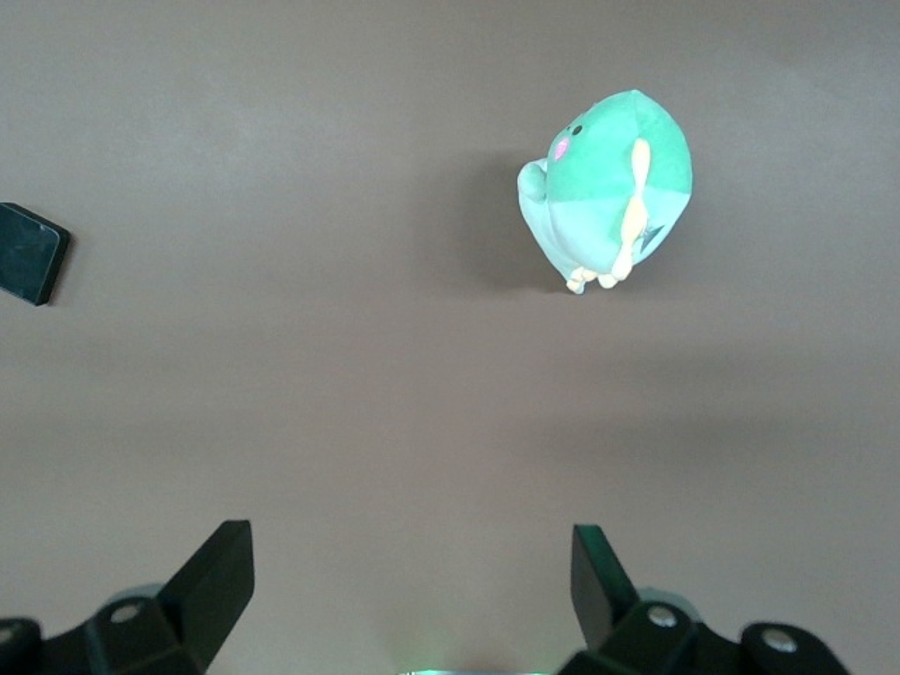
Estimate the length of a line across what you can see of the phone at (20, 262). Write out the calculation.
Real span ≈ 8.5 cm
Opposite edges: (10, 291), (38, 215)
Span in pixels = √((38 - 10)² + (291 - 215)²) = 81 px
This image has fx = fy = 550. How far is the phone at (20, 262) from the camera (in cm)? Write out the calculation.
Depth = focal length · real span / span in pixels = 550 · 8.5 / 81 = 57.7 cm
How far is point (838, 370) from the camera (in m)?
0.57
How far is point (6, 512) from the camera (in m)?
0.62
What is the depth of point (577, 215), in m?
0.39
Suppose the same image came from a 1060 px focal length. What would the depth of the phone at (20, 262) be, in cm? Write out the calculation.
Depth = focal length · real span / span in pixels = 1060 · 8.5 / 81 = 111.2 cm
